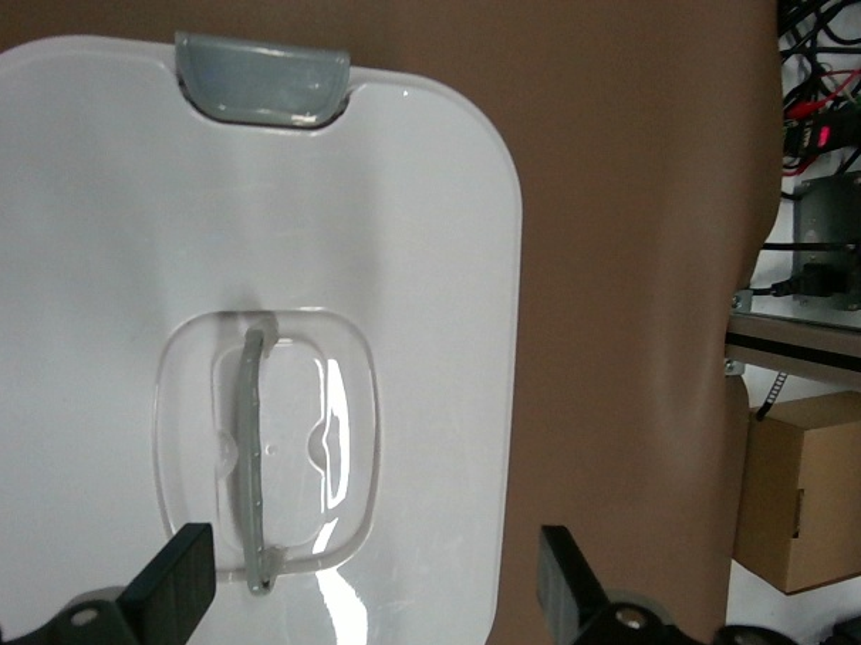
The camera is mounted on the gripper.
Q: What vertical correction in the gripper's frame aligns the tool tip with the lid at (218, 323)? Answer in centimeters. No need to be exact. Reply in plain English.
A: The up/down move of the end effector in its own frame that lines it up with the lid at (218, 323) is 7 cm up.
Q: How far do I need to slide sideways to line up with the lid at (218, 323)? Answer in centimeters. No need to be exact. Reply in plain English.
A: To be in line with the lid at (218, 323), the fingertips should slide 7 cm to the left.
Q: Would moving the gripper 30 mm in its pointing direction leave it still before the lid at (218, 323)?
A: yep
